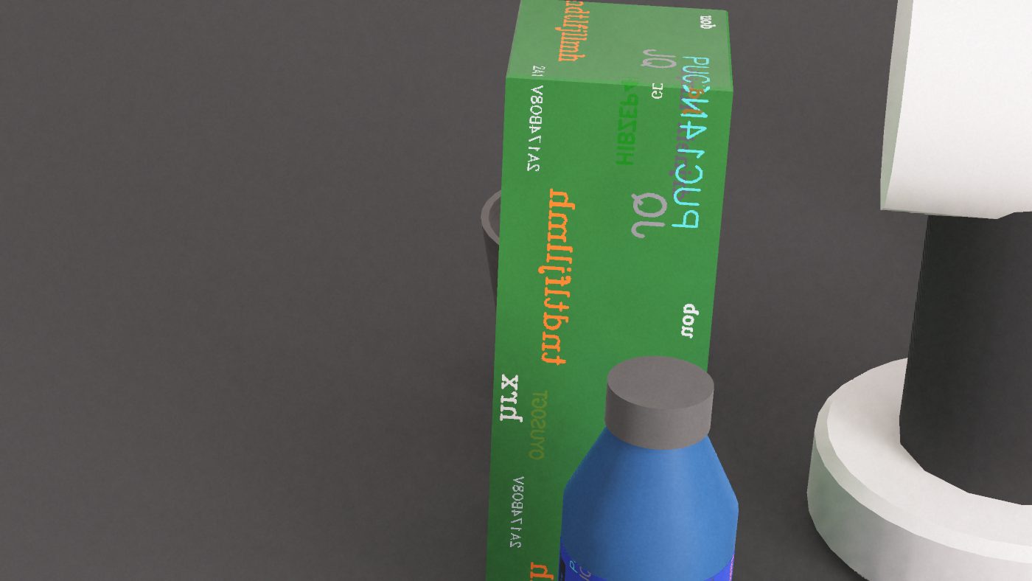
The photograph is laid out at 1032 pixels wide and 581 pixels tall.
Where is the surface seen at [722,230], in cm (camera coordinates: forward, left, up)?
(97.9, -9.6, 2.8)

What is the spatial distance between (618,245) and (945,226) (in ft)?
0.411

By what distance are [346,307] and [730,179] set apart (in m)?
0.232

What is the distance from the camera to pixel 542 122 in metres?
0.625

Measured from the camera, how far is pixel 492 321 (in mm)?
890

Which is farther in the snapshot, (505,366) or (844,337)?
(844,337)

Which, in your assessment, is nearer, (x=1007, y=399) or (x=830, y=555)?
(x=1007, y=399)

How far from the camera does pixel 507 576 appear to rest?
70.1 centimetres

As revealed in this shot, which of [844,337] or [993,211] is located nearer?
[993,211]

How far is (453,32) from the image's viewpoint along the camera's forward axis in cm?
119.7

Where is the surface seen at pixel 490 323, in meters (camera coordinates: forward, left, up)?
(0.889, 0.011, -0.014)

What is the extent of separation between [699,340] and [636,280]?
0.029m

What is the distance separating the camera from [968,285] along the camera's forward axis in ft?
2.274

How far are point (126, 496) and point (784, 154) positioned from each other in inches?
17.06

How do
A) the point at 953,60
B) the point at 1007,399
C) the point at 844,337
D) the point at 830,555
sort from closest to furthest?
the point at 953,60 < the point at 1007,399 < the point at 830,555 < the point at 844,337

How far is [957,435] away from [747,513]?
0.293 ft

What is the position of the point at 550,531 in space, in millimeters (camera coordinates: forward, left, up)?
(692, -11, -80)

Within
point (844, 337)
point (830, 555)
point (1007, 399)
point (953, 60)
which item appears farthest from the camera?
point (844, 337)

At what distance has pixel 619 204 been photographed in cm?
63.6

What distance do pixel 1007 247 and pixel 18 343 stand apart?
15.97 inches

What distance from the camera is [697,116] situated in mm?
621

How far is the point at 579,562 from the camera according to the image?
59.8 centimetres

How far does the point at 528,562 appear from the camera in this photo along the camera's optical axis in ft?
2.290
